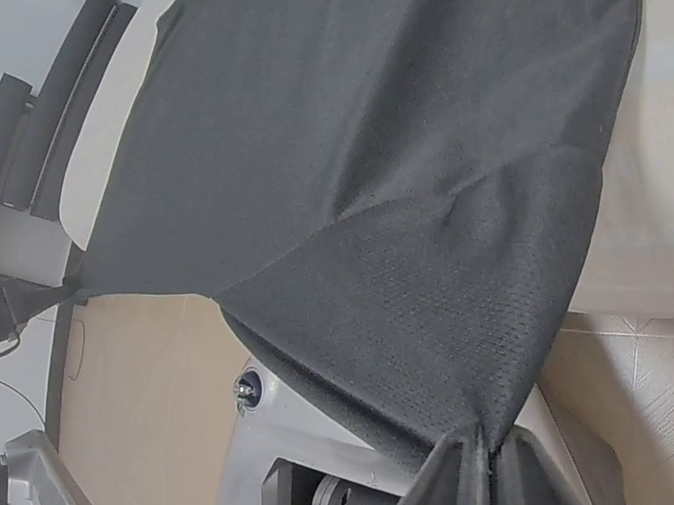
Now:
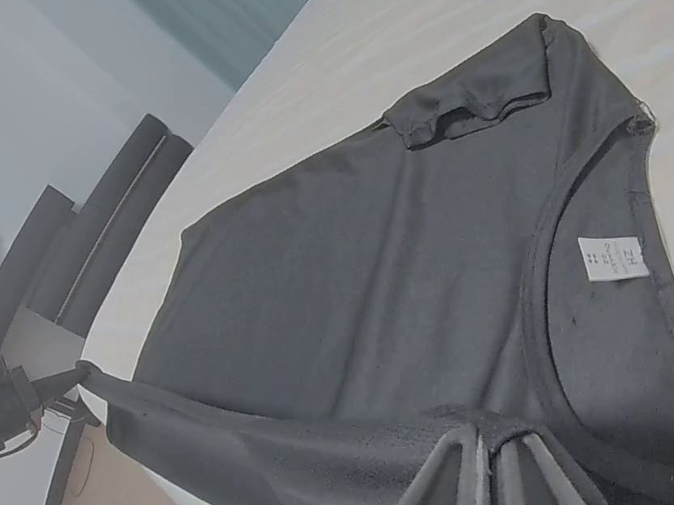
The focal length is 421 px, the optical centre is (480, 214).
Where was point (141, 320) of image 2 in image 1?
[120, 115]
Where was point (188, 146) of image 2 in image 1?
[135, 7]
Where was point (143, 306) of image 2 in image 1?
[121, 105]
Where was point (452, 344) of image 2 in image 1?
out of view
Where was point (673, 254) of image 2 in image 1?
out of view
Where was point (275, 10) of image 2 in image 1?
out of view
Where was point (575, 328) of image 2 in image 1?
out of view
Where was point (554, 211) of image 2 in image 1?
out of view
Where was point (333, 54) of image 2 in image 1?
out of view
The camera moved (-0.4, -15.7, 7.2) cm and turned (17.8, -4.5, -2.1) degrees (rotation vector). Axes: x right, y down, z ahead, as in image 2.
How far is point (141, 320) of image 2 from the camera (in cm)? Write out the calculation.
Same point in image 1: (120, 115)
Lens distortion: too large to triangulate
Estimated depth ≈ 51.5 cm
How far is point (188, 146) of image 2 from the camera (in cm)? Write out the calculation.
Same point in image 1: (135, 7)
Lens distortion: too large to triangulate
Estimated depth ≈ 208.8 cm
